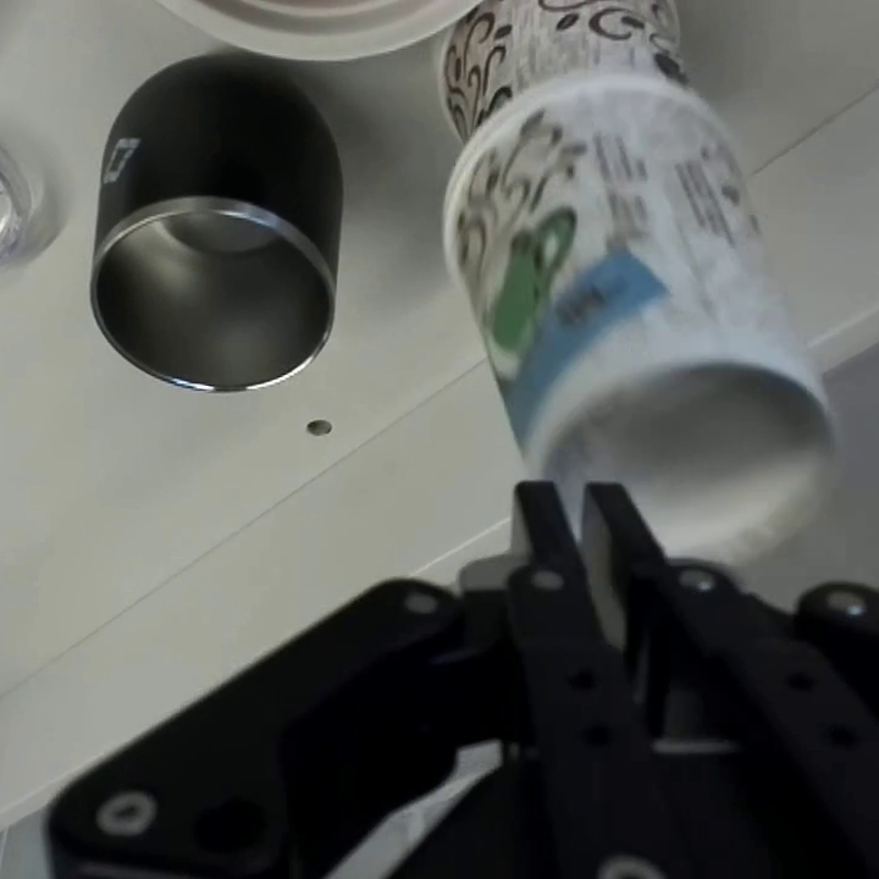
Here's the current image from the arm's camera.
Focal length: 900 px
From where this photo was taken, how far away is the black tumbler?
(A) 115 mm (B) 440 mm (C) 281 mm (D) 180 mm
C
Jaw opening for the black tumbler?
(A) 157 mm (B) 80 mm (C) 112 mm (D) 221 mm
B
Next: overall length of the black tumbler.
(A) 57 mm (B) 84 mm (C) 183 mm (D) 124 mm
D
